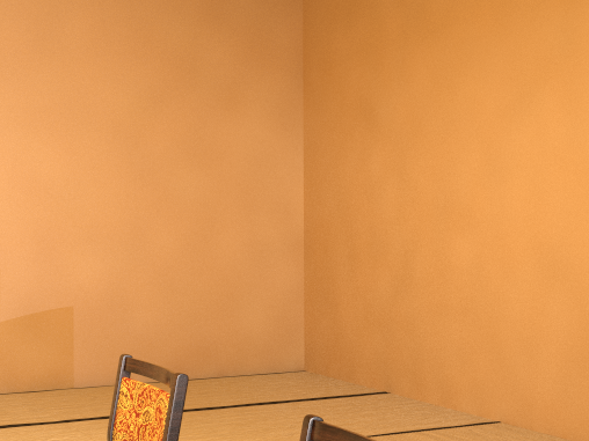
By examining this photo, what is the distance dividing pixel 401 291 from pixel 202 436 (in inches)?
61.6

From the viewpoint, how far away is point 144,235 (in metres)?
6.02

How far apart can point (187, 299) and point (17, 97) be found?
4.99ft

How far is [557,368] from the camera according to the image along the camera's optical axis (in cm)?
445

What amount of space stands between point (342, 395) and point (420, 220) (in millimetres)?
1042

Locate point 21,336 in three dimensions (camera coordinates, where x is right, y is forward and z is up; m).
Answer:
(-1.53, 5.68, -0.65)

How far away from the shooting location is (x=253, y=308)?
6350 mm

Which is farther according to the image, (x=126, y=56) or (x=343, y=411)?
(x=126, y=56)

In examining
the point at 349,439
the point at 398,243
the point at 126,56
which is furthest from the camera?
the point at 126,56

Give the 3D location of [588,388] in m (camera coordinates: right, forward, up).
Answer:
(1.22, 4.29, -0.70)

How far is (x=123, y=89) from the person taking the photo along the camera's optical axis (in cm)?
598

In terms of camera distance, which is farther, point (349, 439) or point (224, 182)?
point (224, 182)

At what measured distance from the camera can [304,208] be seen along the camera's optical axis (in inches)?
256

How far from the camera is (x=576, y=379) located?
14.3 feet

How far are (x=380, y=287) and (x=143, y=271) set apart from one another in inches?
55.3

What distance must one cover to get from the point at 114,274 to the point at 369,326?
1.51 metres

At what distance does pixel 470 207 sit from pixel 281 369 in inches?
77.8

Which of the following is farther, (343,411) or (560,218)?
(343,411)

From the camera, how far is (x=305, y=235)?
21.3 feet

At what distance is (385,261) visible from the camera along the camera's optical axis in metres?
5.67

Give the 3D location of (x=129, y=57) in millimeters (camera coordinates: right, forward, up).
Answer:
(-957, 5997, 942)

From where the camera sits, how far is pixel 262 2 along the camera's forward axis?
640cm

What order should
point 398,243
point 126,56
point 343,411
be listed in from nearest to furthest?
point 343,411 → point 398,243 → point 126,56
